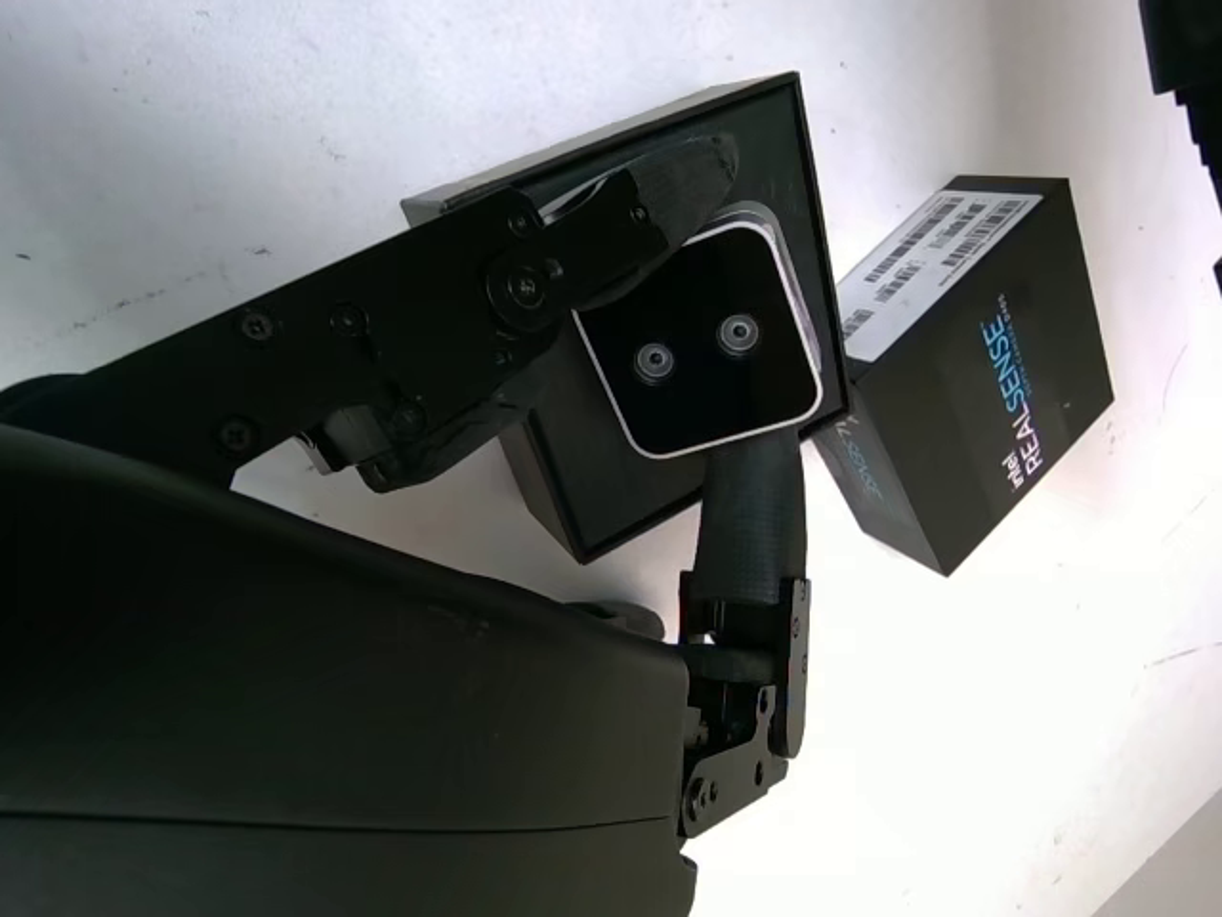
the box @ <978, 363>, width
=> 4.1 in.
please estimate depth for the box @ <978, 363>
=> 8.8 in.
